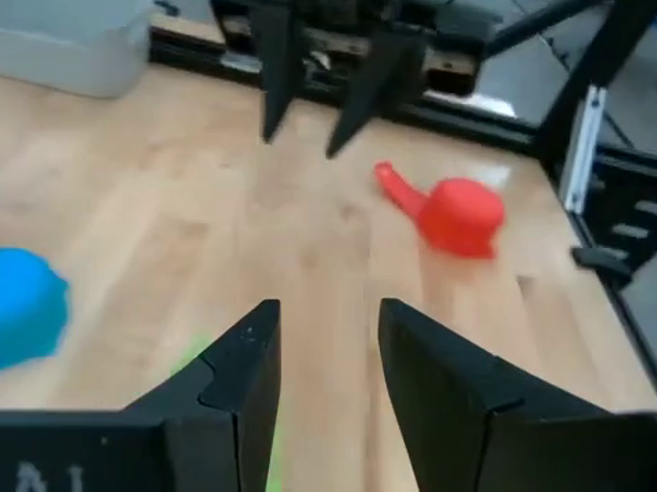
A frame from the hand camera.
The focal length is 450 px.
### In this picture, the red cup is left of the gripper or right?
Right.

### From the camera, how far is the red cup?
15.7 inches.

